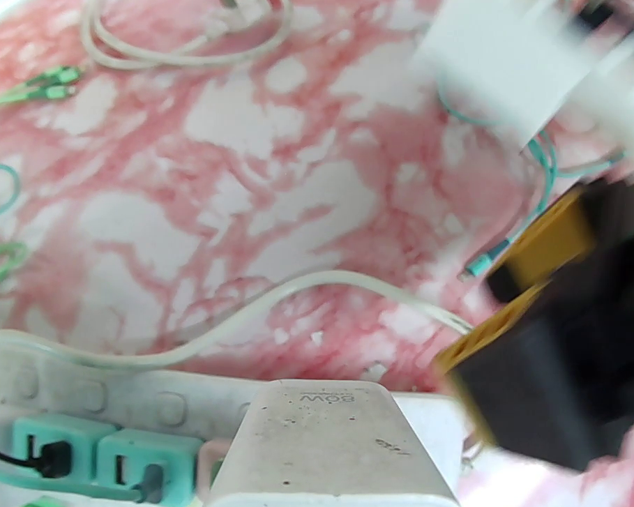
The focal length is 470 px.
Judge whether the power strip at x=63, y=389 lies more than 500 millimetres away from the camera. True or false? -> False.
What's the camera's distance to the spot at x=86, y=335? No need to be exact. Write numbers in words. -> Two hundred forty-two millimetres.
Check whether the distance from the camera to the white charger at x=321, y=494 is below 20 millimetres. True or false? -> False.
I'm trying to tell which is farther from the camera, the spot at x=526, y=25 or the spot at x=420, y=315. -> The spot at x=420, y=315.
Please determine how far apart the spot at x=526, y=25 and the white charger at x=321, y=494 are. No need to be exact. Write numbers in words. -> One hundred seven millimetres.
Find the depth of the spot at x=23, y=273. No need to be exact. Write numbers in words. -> Two hundred forty-eight millimetres.
